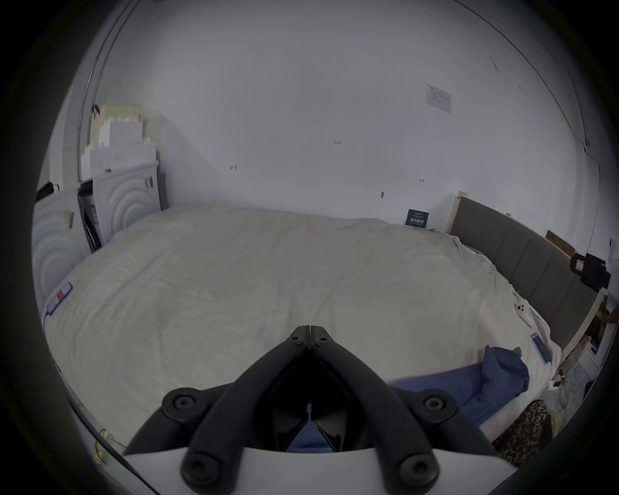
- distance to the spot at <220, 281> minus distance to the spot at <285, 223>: -443mm
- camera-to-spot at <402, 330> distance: 372mm
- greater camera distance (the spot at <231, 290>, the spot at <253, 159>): the spot at <253, 159>
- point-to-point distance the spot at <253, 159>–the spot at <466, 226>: 1438mm
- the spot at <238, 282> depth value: 463mm
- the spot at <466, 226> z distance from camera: 897mm
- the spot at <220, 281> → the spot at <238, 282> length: 51mm
